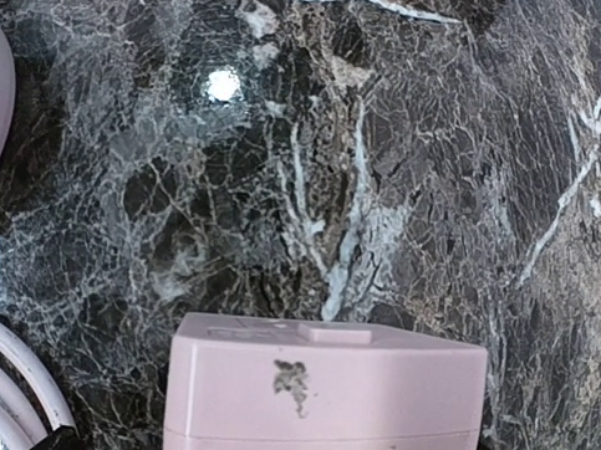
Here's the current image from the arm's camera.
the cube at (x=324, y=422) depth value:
6 cm.
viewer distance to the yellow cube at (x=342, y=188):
Not in view.
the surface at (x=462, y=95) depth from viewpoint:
15 cm.
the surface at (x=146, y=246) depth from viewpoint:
12 cm.
